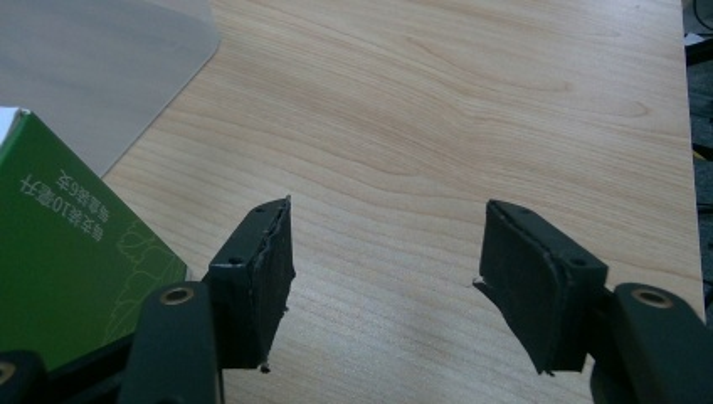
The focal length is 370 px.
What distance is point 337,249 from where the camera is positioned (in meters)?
0.16

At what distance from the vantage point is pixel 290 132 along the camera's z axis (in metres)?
0.19

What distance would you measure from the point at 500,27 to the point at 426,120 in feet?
0.32

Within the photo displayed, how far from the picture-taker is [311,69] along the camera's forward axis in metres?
0.21

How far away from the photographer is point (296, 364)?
0.13m

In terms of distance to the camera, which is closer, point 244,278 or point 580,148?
point 244,278

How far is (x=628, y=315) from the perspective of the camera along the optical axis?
0.06 meters

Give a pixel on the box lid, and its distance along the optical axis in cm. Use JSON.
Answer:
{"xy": [103, 58], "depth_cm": 21.0}

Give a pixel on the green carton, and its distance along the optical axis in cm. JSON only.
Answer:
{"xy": [59, 253], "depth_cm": 7.8}

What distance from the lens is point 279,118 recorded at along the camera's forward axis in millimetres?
191

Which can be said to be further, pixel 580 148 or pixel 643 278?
pixel 580 148

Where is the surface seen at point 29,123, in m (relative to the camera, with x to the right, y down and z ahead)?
(-0.062, -0.015, 0.069)

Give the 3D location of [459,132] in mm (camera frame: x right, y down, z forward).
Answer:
(54, -36, 190)

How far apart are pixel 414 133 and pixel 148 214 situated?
0.430 feet

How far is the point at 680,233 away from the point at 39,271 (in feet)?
0.75

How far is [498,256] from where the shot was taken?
94 millimetres

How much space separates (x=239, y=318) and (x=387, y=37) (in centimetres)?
20.4

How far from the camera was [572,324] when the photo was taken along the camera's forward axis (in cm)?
7.0

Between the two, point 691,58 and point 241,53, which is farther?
point 691,58
